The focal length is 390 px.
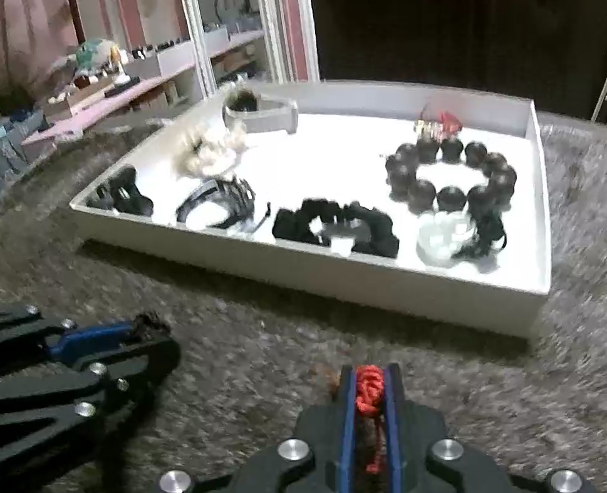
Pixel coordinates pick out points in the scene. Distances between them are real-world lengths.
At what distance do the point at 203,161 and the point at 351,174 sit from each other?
128 mm

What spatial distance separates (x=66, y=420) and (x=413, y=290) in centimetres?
14.7

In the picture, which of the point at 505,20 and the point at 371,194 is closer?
the point at 371,194

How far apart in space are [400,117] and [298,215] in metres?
0.193

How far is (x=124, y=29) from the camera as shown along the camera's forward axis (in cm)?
162.1

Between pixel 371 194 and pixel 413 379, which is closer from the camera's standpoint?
pixel 413 379

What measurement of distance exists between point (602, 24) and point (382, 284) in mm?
1769

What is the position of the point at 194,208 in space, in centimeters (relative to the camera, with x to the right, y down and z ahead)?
(-8.3, -2.9, 28.5)

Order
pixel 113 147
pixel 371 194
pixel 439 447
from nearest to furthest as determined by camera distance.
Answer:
1. pixel 439 447
2. pixel 371 194
3. pixel 113 147

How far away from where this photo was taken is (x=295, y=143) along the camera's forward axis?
340 millimetres

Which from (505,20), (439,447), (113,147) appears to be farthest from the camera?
(505,20)

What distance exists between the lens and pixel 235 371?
0.172 m

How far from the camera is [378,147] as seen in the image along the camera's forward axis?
1.018ft

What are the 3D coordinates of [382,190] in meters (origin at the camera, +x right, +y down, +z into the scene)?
(0.054, -0.039, 0.261)

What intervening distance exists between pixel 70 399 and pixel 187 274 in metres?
0.122

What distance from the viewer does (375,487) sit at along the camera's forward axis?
0.390 ft

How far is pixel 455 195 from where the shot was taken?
22.0 cm

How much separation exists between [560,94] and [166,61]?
171.3 centimetres

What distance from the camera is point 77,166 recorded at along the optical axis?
1.418 ft

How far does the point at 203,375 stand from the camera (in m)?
0.172

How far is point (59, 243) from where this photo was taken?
296 millimetres

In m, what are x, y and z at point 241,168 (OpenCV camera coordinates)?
(-0.054, -0.066, 0.322)
